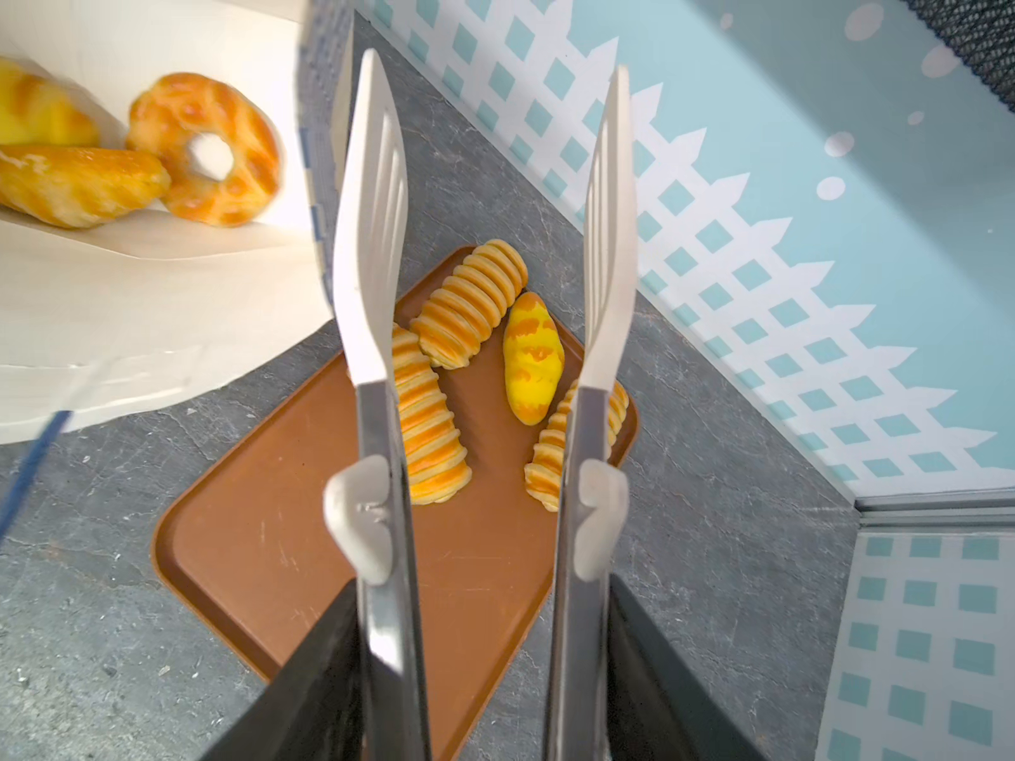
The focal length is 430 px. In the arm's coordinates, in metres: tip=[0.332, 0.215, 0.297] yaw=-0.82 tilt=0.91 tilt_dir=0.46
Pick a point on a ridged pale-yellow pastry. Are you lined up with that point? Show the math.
Ridged pale-yellow pastry: pixel (464, 310)
Where the gripper would land if it went straight down: (357, 569)
Error right in the image ~ 0.070 m
Error up in the image ~ 0.205 m
Image right, in the arm's axes = (cos(yaw), sin(yaw)) = (cos(-0.82), sin(-0.82)) = (0.682, -0.731)
Image up, in the arm's axes = (-sin(yaw), cos(yaw)) = (0.731, 0.682)
Move = error right * image right + error up * image up = 0.070 * (0.682, -0.731) + 0.205 * (0.731, 0.682) = (0.198, 0.089) m
Goal = tip + move = (0.332, 0.215) + (0.198, 0.089) = (0.530, 0.304) m
Length of the move = sqrt(0.198**2 + 0.089**2) = 0.217 m
Lined up (within 0.02 m)? 0.217 >= 0.02, so no
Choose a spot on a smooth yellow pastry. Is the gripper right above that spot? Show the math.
Smooth yellow pastry: pixel (71, 186)
Where the gripper would land if it went straight down: (357, 569)
Error right in the image ~ -0.216 m
Error up in the image ~ 0.223 m
Image right, in the arm's axes = (cos(yaw), sin(yaw)) = (cos(-0.82), sin(-0.82)) = (0.682, -0.731)
Image up, in the arm's axes = (-sin(yaw), cos(yaw)) = (0.731, 0.682)
Move = error right * image right + error up * image up = -0.216 * (0.682, -0.731) + 0.223 * (0.731, 0.682) = (0.016, 0.310) m
Goal = tip + move = (0.332, 0.215) + (0.016, 0.310) = (0.348, 0.525) m
Length of the move = sqrt(0.016**2 + 0.310**2) = 0.310 m
Lined up (within 0.02 m)? 0.310 >= 0.02, so no
